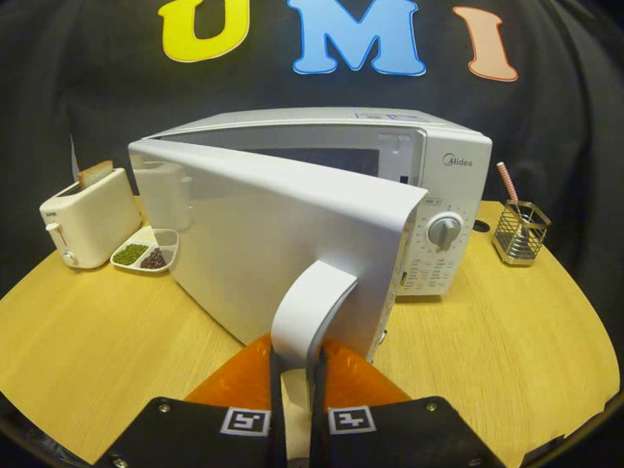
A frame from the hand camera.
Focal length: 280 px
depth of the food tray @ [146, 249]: 465 millimeters.
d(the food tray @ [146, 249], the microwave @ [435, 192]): 496 millimeters.
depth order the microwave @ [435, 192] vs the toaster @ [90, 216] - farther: The toaster.
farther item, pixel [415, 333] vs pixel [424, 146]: Pixel [415, 333].
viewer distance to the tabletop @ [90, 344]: 256 millimeters.
